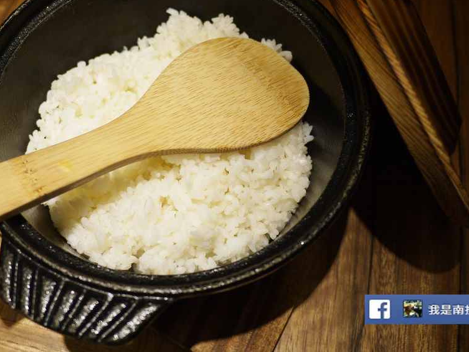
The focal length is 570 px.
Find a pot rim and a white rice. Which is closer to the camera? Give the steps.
Pot rim: pixel (230, 270), depth ≈ 25.4 cm
White rice: pixel (169, 185), depth ≈ 30.5 cm
Depths: 25.4 < 30.5
Answer: pot rim
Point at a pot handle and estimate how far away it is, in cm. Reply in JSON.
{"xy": [71, 300], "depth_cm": 24.9}
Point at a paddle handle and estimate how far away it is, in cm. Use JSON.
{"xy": [12, 187], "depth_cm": 25.9}
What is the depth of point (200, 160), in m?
0.31
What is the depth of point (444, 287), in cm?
31.6
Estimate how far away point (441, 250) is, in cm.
32.4
